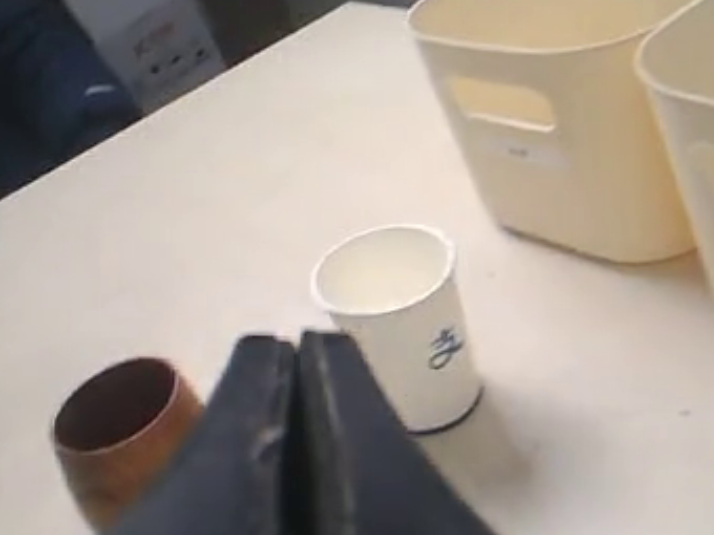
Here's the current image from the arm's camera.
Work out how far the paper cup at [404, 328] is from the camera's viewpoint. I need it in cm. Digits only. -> 48.5
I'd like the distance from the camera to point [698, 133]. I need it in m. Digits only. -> 0.445
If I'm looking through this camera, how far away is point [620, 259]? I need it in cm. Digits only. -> 59.0
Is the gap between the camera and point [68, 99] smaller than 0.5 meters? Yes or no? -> No
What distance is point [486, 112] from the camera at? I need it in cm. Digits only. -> 58.7
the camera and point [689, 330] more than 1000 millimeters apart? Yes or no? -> No
